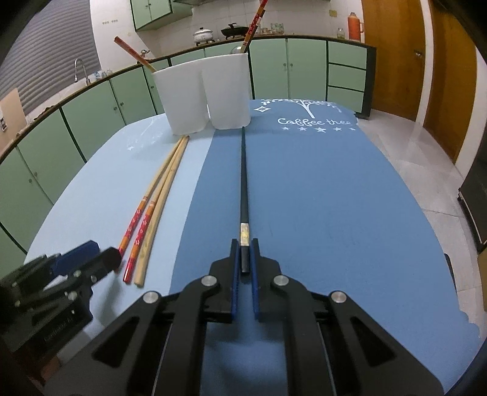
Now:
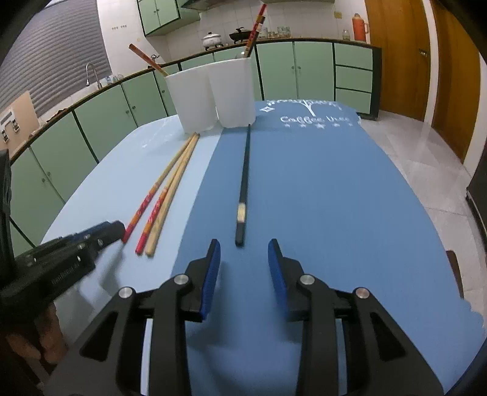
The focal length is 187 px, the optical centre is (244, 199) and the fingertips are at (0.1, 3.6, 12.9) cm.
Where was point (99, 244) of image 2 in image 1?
[93, 281]
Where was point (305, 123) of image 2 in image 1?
[304, 126]
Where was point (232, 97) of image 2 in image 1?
[225, 96]
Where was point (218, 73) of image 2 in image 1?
[210, 69]
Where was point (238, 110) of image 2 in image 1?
[232, 110]
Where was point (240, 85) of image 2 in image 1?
[234, 83]
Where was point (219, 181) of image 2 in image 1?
[213, 194]
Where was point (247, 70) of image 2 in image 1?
[243, 67]
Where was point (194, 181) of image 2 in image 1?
[185, 192]
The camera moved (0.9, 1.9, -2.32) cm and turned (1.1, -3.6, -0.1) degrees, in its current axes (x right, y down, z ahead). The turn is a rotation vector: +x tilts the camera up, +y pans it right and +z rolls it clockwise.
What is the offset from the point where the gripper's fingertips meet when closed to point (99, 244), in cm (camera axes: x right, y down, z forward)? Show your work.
Same point in image 1: (93, 281)
Lens distortion: too large to triangulate
Depth by eye ≈ 11.5 cm
Right of the camera ≈ -11.8 cm
Down from the camera ≈ 3.7 cm
From the fingertips = (right, down, depth) − fingertips = (-11.8, 3.7, 11.5) − (0.1, 3.6, 12.9) = (-11.9, 0.1, -1.4) cm
Between the fingers? no
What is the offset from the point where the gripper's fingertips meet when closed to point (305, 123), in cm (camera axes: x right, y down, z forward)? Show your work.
Same point in image 1: (304, 126)
Lens distortion: significant, but it mostly cancels in the depth
Without the rotation = (304, 126) rotated by (-1.1, 3.6, 0.1) degrees = (317, 129)
Shift in x = 317 − 305 = 12 px
Pixels from centre = 317 − 244 = 73 px
Depth = (focal length × move right − pixels from centre × move ahead) ÷ shift = (187 × 0.9 − 73 × (-2.32)) ÷ 12 = (168.3 − (-169.36)) ÷ 12 = 337.66 ÷ 12 = 28.1 cm
Right of the camera ≈ 10.1 cm
Down from the camera ≈ -12.5 cm
From the fingertips = (right, down, depth) − fingertips = (10.1, -12.5, 28.1) − (0.1, 3.6, 12.9) = (10.0, -16.1, 15.2) cm
Between the fingers? no
